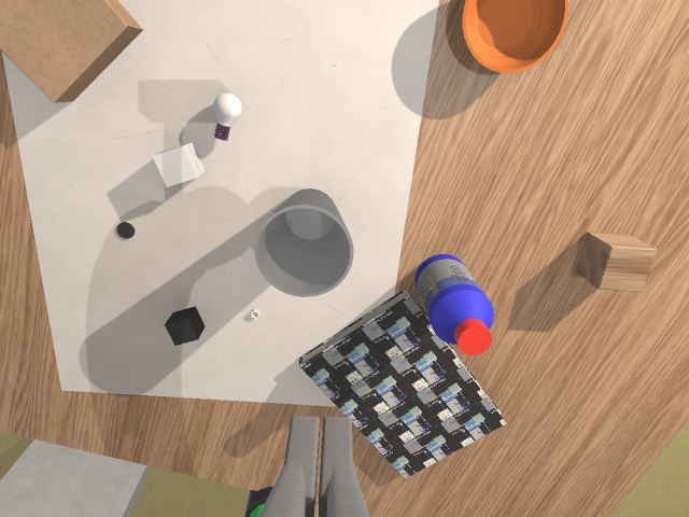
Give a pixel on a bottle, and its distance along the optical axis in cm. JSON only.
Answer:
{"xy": [454, 304], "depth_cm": 41.1}

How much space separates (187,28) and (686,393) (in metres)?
0.74

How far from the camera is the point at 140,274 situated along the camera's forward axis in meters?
0.50

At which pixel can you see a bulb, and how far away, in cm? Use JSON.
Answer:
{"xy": [226, 114], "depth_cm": 41.6}

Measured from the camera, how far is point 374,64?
1.398 ft

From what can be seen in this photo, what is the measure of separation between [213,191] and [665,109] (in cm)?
47.2

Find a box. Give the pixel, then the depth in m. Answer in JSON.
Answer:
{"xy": [65, 41], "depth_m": 0.382}

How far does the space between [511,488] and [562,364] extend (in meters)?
0.22

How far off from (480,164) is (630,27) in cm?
18.1

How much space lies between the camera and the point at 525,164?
0.47 metres

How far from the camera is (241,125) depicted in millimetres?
444

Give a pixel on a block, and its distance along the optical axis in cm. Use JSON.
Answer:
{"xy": [179, 164], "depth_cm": 42.6}

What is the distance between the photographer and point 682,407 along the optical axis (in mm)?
594

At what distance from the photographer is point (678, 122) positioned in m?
0.45

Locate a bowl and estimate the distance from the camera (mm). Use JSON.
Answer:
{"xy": [512, 31], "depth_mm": 415}

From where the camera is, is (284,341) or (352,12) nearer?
(352,12)

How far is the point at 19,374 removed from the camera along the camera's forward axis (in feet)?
1.80

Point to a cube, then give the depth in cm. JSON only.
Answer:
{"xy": [184, 325], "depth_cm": 49.6}

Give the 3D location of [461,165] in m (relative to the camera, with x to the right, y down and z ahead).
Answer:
(0.123, -0.098, 0.465)

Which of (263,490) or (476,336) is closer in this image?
(476,336)

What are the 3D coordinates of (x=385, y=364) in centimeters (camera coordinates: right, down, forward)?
(5.0, 12.8, 53.3)

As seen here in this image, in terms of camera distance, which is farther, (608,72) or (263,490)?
(263,490)

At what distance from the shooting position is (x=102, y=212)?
474 millimetres
